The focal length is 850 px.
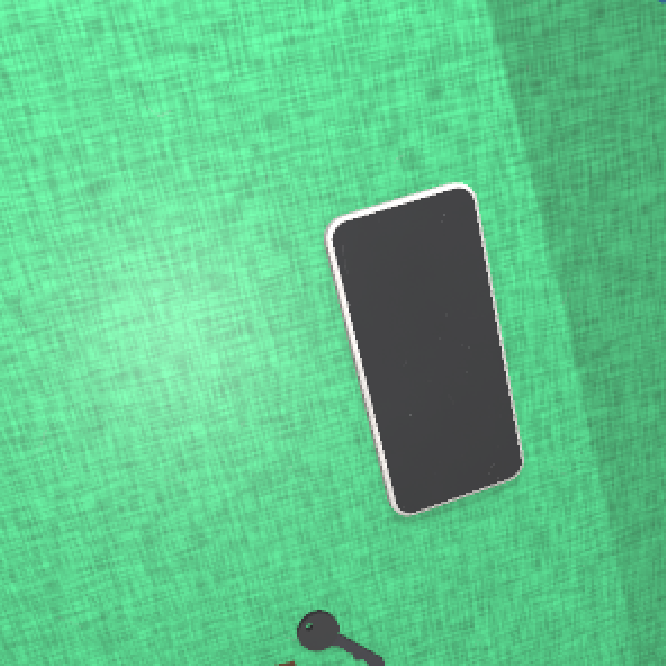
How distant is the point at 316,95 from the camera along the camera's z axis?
364 millimetres

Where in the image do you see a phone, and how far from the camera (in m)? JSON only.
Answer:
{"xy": [426, 345], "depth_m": 0.389}

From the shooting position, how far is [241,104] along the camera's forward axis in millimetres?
357

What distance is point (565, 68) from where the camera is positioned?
0.392 m

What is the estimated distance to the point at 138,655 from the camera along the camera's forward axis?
388 mm

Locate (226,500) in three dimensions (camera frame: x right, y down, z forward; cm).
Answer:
(-4.9, 7.7, 38.6)

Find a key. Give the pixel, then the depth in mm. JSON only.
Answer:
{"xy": [331, 635], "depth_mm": 410}

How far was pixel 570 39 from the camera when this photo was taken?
390mm

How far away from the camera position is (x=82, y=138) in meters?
0.343

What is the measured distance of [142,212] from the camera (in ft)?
1.160

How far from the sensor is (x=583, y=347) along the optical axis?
421mm
